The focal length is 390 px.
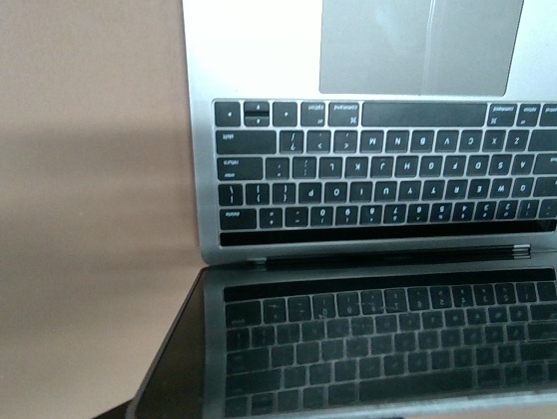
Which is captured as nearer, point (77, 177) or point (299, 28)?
point (299, 28)

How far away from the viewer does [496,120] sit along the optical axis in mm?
275

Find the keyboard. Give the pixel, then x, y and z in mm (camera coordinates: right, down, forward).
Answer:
[380, 169], at (74, -29, 278)

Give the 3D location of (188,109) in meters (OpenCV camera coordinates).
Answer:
(-0.059, -0.065, 0.253)

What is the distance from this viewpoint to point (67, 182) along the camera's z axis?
0.854ft

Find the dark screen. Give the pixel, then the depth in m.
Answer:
(380,348), 0.166 m

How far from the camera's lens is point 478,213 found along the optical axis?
300 millimetres

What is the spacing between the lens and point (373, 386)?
0.455 feet

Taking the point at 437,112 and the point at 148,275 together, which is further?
the point at 148,275

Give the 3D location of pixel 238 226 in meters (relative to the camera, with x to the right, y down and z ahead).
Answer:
(-0.029, 0.012, 0.280)

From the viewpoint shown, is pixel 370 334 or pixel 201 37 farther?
pixel 201 37

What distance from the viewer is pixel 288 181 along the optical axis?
27.3 centimetres

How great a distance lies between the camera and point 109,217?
0.892 ft

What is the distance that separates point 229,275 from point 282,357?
0.384ft

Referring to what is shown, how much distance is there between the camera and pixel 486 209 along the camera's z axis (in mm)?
299

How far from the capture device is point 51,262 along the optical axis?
279 mm

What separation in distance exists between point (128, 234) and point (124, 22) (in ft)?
0.454

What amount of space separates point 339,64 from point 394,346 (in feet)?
0.570

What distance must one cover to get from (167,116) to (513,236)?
28.3 cm
